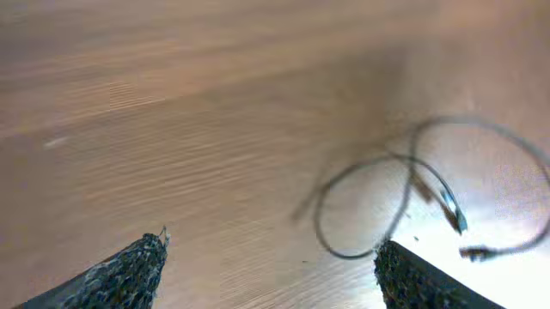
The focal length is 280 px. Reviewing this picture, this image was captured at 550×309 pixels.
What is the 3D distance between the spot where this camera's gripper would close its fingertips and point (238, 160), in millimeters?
230

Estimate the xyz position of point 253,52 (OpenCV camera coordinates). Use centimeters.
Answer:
(-2.7, -12.0, 32.8)

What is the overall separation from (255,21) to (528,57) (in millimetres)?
394

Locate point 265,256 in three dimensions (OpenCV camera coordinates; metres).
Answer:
(-0.013, 0.116, 0.321)

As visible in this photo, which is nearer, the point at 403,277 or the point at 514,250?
the point at 403,277

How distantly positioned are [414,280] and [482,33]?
1.474 ft

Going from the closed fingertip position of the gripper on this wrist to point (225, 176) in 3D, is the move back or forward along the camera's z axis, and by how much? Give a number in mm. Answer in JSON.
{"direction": "forward", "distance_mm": 221}

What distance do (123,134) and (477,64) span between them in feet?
1.520

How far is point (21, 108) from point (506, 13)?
0.621 meters

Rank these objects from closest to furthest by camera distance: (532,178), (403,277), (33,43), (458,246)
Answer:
(403,277) < (33,43) < (458,246) < (532,178)

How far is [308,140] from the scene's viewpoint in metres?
0.336

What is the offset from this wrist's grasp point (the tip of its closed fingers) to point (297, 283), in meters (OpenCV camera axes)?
(0.026, 0.117, 0.231)

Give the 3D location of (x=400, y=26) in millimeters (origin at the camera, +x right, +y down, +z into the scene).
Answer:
(163, -170, 364)

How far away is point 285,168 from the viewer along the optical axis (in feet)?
1.080

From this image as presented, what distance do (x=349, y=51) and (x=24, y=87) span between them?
362 mm

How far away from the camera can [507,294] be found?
0.377 m

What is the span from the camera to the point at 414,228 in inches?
14.00

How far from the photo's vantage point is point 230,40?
32.4 centimetres

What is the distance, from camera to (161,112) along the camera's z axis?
0.307 meters

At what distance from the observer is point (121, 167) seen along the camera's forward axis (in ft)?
0.976

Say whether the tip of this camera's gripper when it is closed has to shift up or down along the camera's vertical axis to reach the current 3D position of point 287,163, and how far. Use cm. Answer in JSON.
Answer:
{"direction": "up", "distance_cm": 2.4}

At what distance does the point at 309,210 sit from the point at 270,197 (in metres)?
0.050

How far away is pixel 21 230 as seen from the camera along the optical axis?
0.279 metres

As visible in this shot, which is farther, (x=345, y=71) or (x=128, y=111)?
(x=345, y=71)

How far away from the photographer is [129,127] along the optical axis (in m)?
0.301

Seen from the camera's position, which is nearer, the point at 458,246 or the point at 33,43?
the point at 33,43

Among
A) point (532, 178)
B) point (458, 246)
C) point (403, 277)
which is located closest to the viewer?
point (403, 277)
